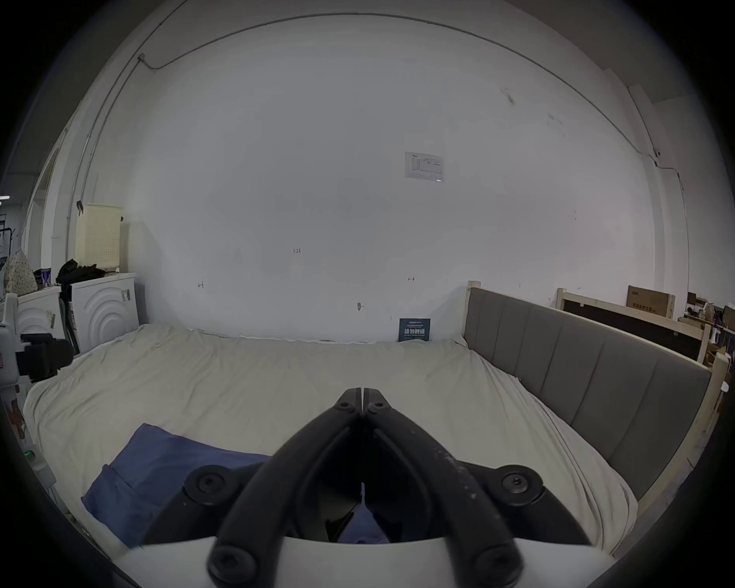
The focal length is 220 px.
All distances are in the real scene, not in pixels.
The direct distance between the point at column 463, row 237 and the point at column 311, row 169 works out to 91.5 centimetres.
The range offset of the point at column 219, row 228 beyond the point at column 544, row 391 is 57.7 centimetres.
As the crow flies, the point at column 219, row 228 to the point at column 433, row 131 is 136.9 centimetres.
A string stretched from the point at column 544, row 391 to the point at column 426, row 237 would measure 90.7 centimetres.
In this image, the depth of the point at column 463, row 237 is roughly 113.9 centimetres.
The distance from the camera to the point at column 433, row 131 comes out to 103.1 centimetres.
Of the point at column 528, row 424 and the point at column 311, row 169, the more distant from the viewpoint is the point at column 311, row 169.
As far as I can tell, the point at column 426, row 237 is 113.0 centimetres from the camera.
